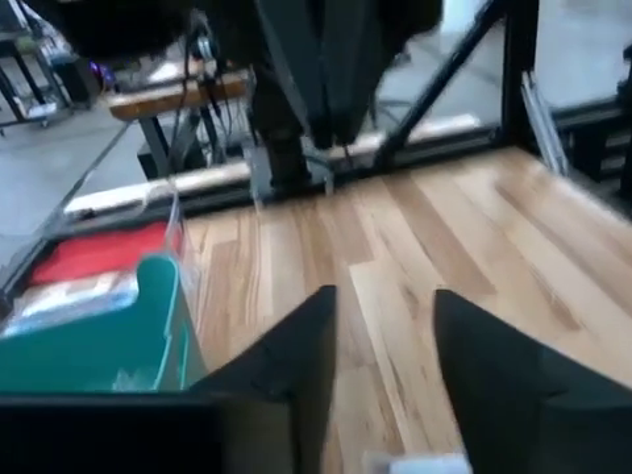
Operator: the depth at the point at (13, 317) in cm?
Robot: 52.5 centimetres
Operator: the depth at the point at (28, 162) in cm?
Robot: 407.3 centimetres
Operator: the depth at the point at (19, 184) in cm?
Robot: 357.9 centimetres
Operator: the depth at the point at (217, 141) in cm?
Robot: 289.3 centimetres
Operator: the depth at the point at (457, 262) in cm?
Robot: 45.5 centimetres
